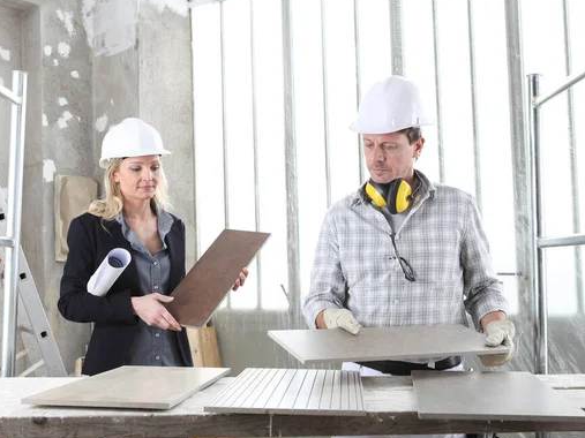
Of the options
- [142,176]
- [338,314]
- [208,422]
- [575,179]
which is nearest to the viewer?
[208,422]

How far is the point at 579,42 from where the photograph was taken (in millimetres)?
3367

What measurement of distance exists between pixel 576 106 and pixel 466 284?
5.53ft

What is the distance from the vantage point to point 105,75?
4.66m

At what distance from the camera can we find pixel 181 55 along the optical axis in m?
4.87

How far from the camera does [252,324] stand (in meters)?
4.52

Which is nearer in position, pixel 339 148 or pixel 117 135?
pixel 117 135

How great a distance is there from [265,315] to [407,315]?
8.18 feet

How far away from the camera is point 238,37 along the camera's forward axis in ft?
15.6

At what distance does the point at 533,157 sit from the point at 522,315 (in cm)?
171

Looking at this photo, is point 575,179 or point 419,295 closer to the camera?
point 419,295

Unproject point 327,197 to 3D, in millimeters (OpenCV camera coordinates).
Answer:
(238, -147, 4281)

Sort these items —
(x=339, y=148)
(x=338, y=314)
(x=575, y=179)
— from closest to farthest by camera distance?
(x=338, y=314) < (x=575, y=179) < (x=339, y=148)

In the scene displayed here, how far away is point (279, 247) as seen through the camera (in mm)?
4463

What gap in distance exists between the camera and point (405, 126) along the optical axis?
7.11 ft

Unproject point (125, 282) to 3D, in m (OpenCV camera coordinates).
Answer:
(-0.64, 0.25, 2.38)

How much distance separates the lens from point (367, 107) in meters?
2.21

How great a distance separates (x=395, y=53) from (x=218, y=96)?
1530 mm

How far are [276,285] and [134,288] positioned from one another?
2.13 m

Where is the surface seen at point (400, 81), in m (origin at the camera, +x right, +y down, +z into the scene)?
(0.39, -0.49, 2.23)

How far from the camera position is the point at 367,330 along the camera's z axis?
1.82m

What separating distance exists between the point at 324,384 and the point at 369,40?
3145mm

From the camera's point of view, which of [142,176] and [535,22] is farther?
[535,22]
